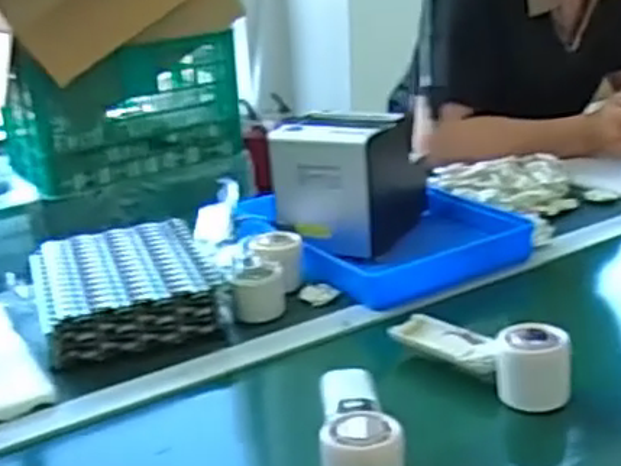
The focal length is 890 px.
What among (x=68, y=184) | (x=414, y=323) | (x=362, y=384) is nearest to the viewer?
(x=362, y=384)

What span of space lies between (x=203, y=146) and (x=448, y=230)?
1.916 m

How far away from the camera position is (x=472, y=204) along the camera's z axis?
114.7 cm

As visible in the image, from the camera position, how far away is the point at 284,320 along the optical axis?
92.6 centimetres

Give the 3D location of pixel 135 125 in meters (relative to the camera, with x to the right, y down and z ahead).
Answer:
(-0.546, -0.336, 2.748)

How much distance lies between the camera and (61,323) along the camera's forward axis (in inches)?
33.37

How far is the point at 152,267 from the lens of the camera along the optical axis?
0.951m

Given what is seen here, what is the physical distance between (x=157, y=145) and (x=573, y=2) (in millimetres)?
1691

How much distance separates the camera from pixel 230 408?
0.814m

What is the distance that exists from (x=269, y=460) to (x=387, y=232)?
1.186 ft

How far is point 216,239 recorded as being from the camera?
1.156 metres

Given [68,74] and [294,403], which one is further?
[68,74]

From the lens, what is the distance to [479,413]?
0.778 m

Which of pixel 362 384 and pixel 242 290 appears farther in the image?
pixel 242 290

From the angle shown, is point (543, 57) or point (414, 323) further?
point (543, 57)

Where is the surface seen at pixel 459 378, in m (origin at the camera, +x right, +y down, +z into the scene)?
(0.135, 0.132, 0.807)

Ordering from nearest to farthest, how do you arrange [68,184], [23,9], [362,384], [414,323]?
[362,384] → [414,323] → [23,9] → [68,184]

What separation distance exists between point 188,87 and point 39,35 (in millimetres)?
560

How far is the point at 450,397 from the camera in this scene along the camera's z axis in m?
0.796

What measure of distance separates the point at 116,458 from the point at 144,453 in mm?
24

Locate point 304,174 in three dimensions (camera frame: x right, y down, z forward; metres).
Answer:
(-0.007, -0.069, 1.036)

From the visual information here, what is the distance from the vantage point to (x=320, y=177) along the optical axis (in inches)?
40.41

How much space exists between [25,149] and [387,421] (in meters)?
2.359
